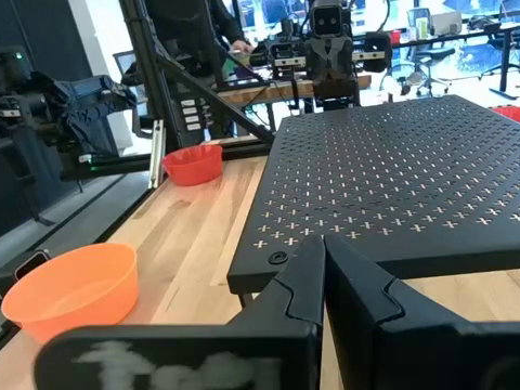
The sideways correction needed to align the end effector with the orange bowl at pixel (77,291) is 0.25 metres to the left.
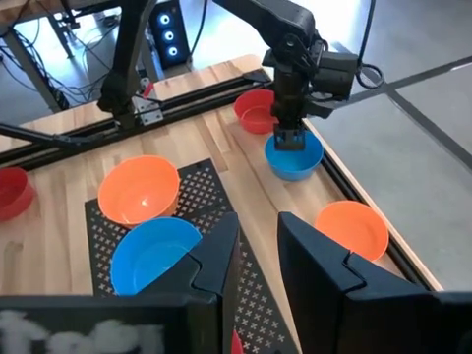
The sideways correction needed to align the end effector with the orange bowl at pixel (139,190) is 0.16 metres to the left.
